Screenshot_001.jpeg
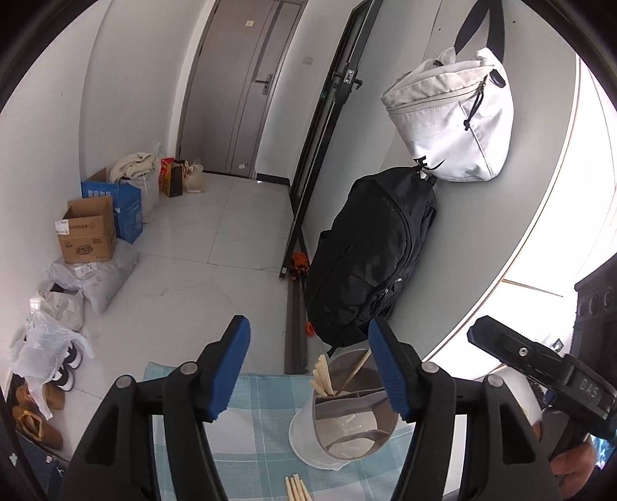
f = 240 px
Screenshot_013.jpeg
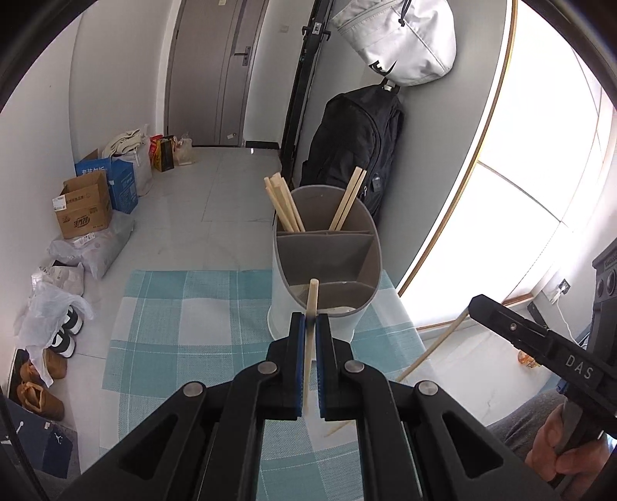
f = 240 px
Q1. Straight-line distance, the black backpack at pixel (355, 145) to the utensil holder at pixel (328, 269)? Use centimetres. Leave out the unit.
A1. 28.6

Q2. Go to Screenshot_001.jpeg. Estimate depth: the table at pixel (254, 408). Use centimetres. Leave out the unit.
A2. 30.6

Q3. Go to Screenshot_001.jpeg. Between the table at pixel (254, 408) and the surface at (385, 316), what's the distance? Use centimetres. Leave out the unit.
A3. 37.1

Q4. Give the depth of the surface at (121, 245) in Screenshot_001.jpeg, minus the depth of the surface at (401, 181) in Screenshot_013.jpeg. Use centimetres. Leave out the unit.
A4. 39.1

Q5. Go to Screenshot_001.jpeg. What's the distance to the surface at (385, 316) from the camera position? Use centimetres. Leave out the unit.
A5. 54.5

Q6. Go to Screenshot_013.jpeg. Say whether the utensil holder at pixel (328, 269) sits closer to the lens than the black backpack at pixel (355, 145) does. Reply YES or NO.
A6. YES

